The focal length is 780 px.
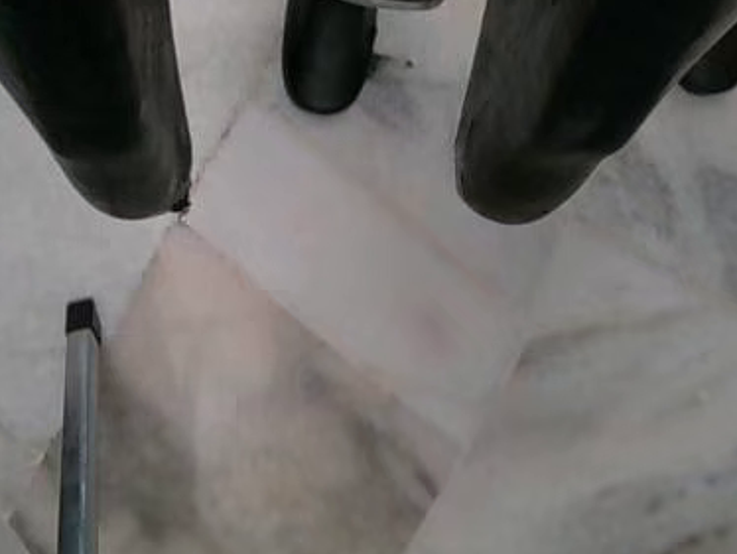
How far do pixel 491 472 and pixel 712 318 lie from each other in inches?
8.75

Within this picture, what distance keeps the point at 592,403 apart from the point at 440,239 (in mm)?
186

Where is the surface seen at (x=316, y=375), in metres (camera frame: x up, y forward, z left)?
(-0.079, 0.632, 0.043)

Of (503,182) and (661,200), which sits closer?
(503,182)

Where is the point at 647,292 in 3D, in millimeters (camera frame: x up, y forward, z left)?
(-12, 664, -227)

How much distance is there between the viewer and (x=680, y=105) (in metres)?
0.65

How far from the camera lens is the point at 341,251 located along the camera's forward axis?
627 mm

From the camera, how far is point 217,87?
1.975 ft

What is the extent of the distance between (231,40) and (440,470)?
0.38 m

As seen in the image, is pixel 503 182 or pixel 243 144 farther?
pixel 243 144

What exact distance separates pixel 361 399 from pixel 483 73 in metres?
0.56

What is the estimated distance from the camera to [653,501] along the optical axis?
68.1 centimetres

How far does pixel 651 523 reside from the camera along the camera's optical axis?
68.2 centimetres

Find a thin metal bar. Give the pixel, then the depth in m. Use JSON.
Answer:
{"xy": [75, 535], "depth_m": 0.433}

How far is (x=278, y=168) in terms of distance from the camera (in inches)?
24.20

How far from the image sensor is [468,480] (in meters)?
0.66

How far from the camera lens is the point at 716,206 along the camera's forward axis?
0.67 meters
